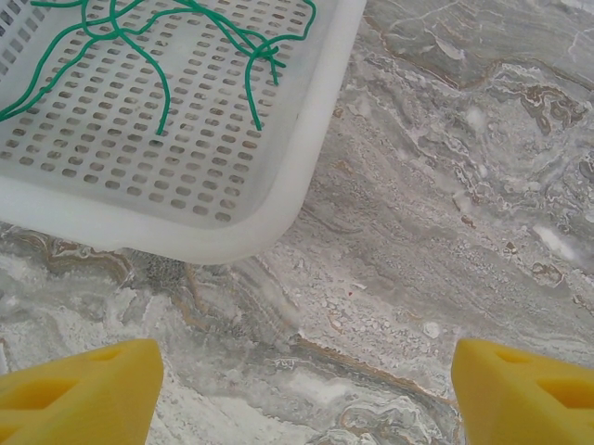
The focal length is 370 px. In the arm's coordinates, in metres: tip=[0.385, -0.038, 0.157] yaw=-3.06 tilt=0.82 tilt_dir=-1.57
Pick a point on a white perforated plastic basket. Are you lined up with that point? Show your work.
White perforated plastic basket: at (278, 185)
Going straight down, the gripper lands at: (289, 363)
Offset right in the image ~ -0.009 m
Offset up in the image ~ 0.066 m
Image right, in the arm's axes = (cos(yaw), sin(yaw)) = (cos(-3.06), sin(-3.06)) = (-0.997, -0.082)
Image up, in the arm's axes = (-sin(yaw), cos(yaw)) = (0.082, -0.997)
Move = offset right * image right + offset up * image up = -0.009 * (-0.997, -0.082) + 0.066 * (0.082, -0.997) = (0.014, -0.065) m
Goal = tip + move = (0.385, -0.038) + (0.014, -0.065) = (0.399, -0.103) m
Distance to move = sqrt(0.014**2 + (-0.065)**2) = 0.066 m
Lined up (within 0.02 m)? 0.066 >= 0.02, so no
